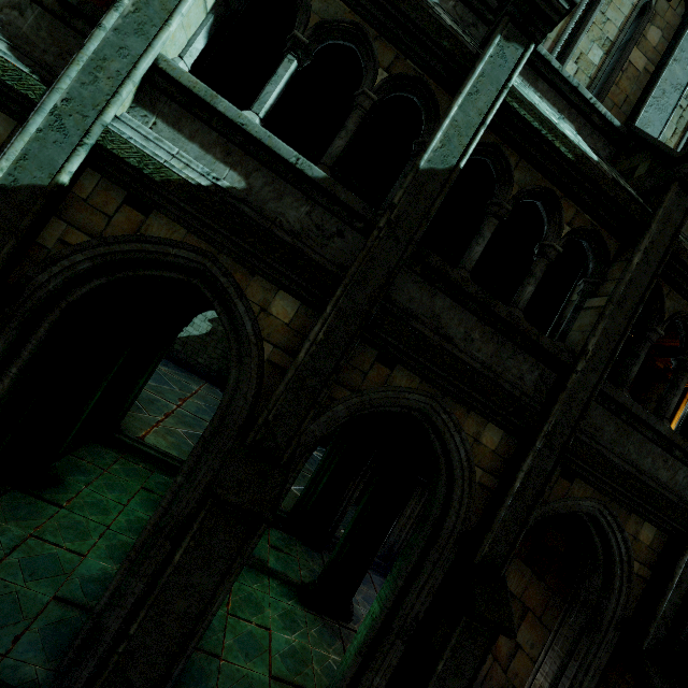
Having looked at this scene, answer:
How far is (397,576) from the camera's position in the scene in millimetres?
4672

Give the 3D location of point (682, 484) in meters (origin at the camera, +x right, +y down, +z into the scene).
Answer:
(5.26, 2.18, 5.35)

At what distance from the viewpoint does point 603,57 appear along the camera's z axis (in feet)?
20.8

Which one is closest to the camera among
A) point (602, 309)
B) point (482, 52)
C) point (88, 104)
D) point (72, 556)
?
point (88, 104)

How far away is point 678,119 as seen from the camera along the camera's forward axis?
677cm

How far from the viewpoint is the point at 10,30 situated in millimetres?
3271

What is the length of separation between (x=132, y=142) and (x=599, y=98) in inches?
308

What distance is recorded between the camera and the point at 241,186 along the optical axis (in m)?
3.78

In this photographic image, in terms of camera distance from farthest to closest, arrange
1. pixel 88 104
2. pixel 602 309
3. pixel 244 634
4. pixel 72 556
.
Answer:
pixel 244 634, pixel 72 556, pixel 602 309, pixel 88 104

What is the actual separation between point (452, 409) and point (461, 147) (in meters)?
3.19

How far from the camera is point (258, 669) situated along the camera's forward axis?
5.11 m

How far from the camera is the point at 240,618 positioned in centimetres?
574

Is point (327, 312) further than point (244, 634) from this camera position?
No

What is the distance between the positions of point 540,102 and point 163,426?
11.9m

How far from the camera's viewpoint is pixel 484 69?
4.10 m

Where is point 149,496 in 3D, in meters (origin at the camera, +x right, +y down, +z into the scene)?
(-4.20, 3.29, 7.45)

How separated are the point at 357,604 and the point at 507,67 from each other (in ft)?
33.6

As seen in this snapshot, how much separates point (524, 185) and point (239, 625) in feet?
26.2

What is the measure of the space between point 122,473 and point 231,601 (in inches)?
148

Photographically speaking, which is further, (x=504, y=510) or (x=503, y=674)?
(x=503, y=674)

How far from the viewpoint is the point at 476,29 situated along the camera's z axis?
5.72m

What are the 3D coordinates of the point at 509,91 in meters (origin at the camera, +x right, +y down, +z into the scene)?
(2.06, -3.15, 4.30)

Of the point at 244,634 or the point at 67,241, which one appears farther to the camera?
the point at 244,634
